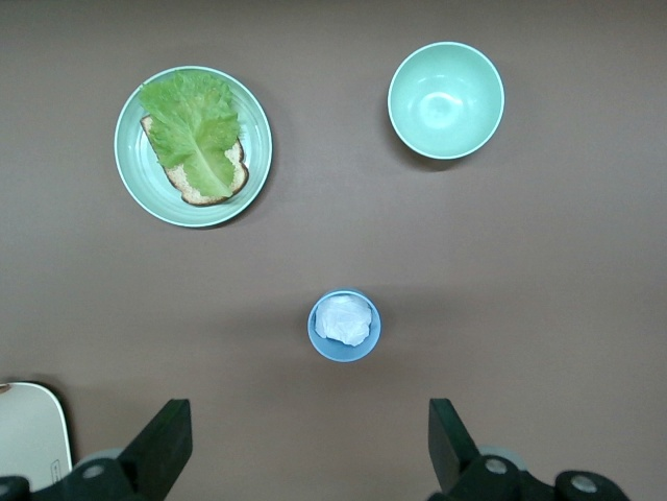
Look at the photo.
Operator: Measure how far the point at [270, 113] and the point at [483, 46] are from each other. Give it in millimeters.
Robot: 285 mm
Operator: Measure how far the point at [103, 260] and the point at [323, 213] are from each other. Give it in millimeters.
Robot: 303 mm
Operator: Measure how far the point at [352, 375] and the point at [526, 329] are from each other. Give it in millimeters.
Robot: 241 mm
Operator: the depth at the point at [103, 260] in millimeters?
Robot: 541 mm
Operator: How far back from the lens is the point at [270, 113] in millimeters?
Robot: 523 mm
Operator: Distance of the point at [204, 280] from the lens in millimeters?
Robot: 540 mm
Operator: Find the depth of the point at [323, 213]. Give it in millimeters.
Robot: 531 mm
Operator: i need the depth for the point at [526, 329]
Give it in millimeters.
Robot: 537 mm
